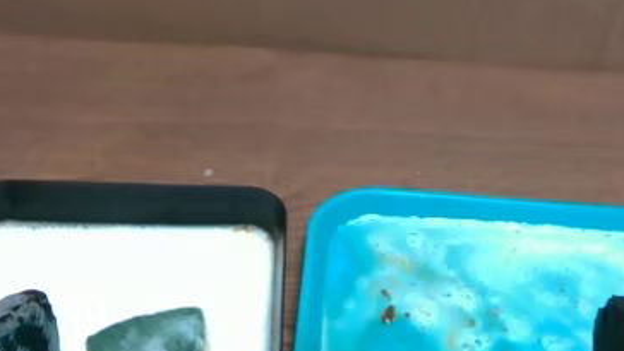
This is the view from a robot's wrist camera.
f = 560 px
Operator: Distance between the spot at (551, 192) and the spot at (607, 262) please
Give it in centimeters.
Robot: 7.6 cm
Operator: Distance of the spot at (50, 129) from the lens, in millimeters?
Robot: 451 mm
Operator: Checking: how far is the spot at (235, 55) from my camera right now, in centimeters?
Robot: 58.5 cm
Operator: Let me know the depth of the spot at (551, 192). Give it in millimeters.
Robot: 410 mm
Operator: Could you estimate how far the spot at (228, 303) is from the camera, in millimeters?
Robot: 295 mm
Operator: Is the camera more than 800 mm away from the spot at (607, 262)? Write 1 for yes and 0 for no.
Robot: 0
